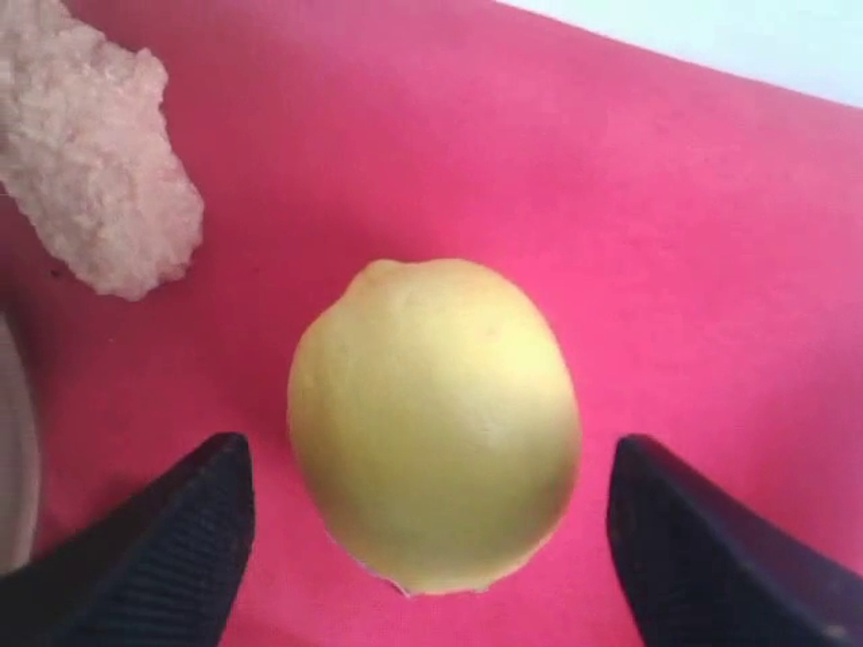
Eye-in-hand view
Edge to edge, how wide is the lemon? Tell me briefly.
Looks like 2.2 inches.

Along the viewing direction, how far away is the lemon? Tell me briefly.
The camera is 4.3 inches from the lemon.

